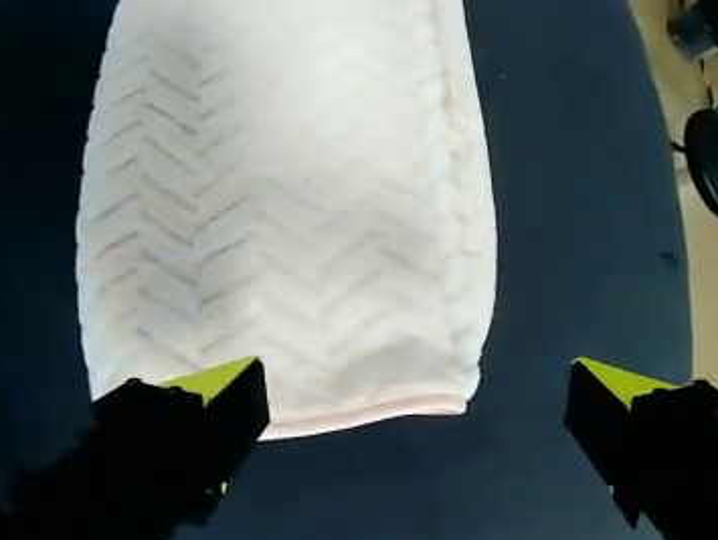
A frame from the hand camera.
What is the depth value of the towel located at 292,124? Round it. The z-distance from the camera to the towel located at 292,124 is 18 centimeters.
Between the spot at pixel 417,342 and the spot at pixel 482,520, which is further from where the shot was taken? Ranking the spot at pixel 482,520 and the spot at pixel 417,342 by depth, the farther comes out as the spot at pixel 482,520.
depth from camera for the spot at pixel 524,65
Round it. From where the picture was taken, the spot at pixel 524,65 is about 23 centimeters away.
From the camera, how far is the spot at pixel 476,322? Round it. Seen from the camera, the spot at pixel 476,322 lies at a depth of 20 centimeters.
